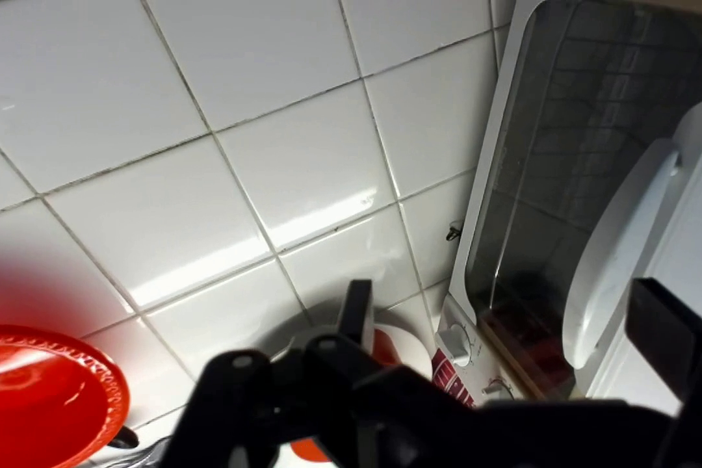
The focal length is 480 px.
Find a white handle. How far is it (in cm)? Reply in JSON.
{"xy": [619, 236], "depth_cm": 24.1}
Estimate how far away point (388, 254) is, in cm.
44.5
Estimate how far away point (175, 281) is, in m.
0.371
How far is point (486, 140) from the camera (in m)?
0.388
